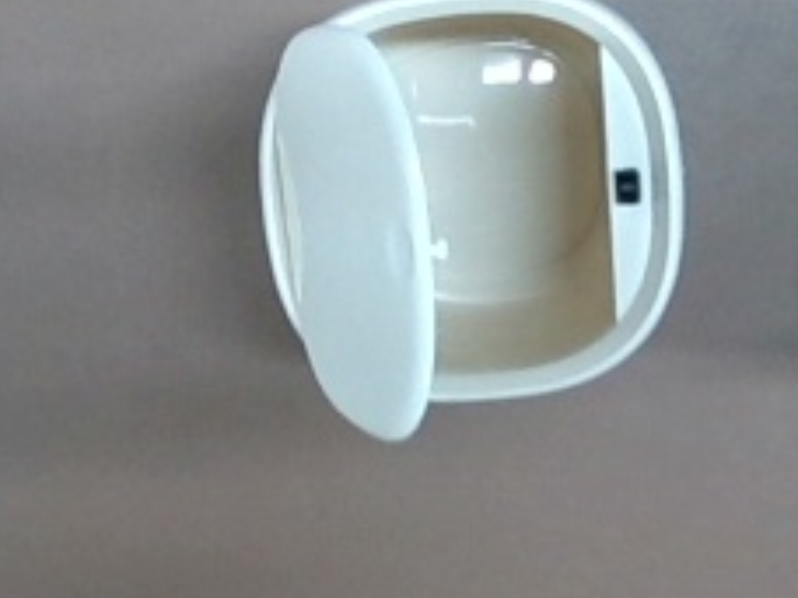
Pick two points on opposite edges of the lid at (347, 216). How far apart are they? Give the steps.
Physical span ≈ 12.4 cm
Edges: (329, 28), (368, 432)
Apparent span = sqrt((368 - 329)^2 + (432 - 28)^2) = 406 px
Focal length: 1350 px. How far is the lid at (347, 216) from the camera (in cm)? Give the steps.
Depth = focal length * physical span / apparent span = 1350 * 12.4 / 406 = 41.2 cm
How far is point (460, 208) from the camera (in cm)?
56.0
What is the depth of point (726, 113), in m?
0.543
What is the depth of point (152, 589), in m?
0.618
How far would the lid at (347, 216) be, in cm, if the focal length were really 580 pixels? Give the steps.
Depth = focal length * physical span / apparent span = 580 * 12.4 / 406 = 17.7 cm
